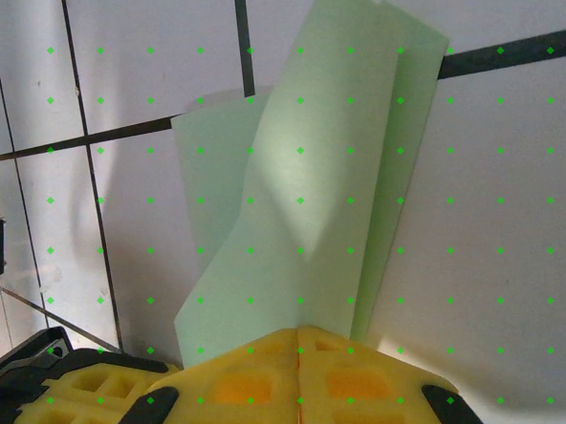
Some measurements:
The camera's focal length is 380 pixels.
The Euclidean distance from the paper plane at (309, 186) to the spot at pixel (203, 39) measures 54 millimeters.
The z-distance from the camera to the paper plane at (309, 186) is 90 millimeters.
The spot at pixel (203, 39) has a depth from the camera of 107 millimeters.
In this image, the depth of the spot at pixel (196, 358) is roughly 139 millimeters.
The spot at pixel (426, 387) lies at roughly 63 millimeters from the camera.
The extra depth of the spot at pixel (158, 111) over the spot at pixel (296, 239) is 32 millimeters.
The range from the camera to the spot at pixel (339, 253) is 89 millimeters.
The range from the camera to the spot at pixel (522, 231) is 65 millimeters.
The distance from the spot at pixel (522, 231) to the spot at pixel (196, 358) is 116 millimeters.
